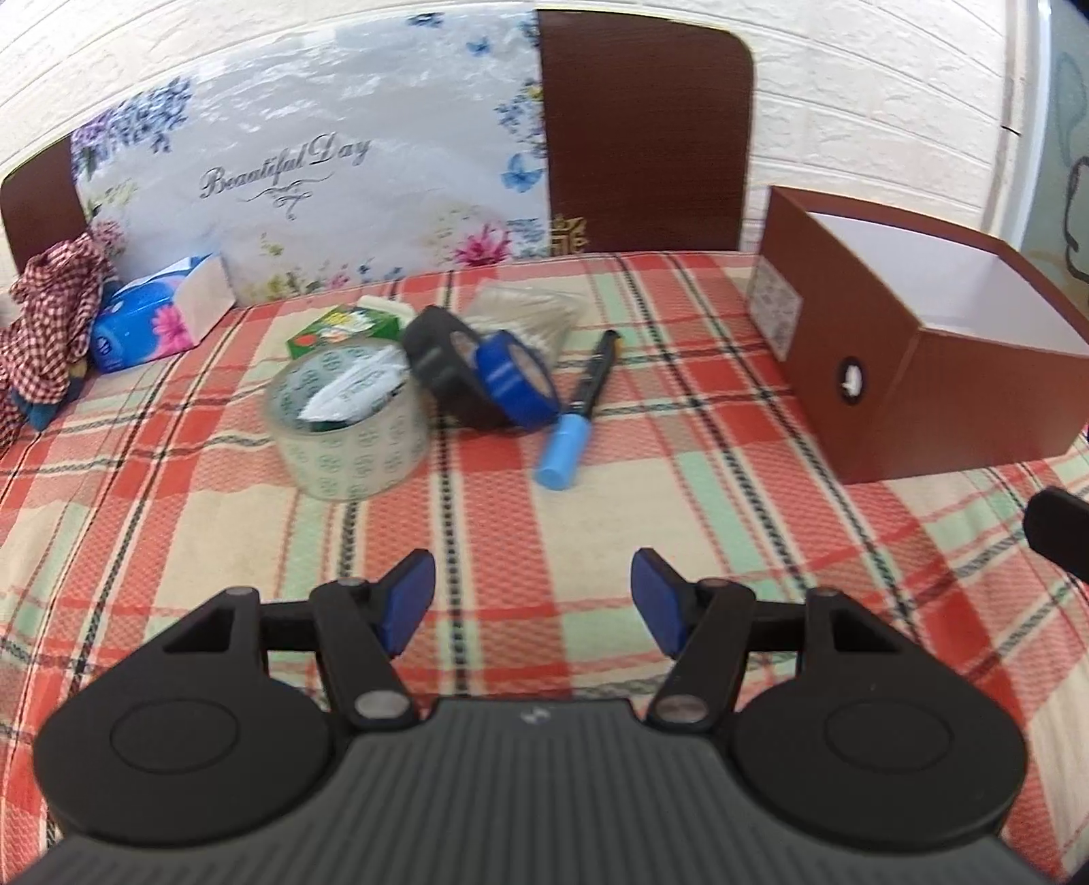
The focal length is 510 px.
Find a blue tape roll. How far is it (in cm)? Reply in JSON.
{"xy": [516, 379], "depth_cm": 25.7}
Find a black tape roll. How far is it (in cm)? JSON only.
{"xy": [440, 345], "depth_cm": 25.0}
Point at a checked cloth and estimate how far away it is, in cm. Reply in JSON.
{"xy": [156, 495], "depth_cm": 25.1}
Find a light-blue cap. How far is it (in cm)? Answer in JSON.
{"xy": [561, 456], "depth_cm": 25.1}
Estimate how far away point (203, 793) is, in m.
0.038
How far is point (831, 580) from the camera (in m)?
0.201
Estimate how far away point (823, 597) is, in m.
0.084
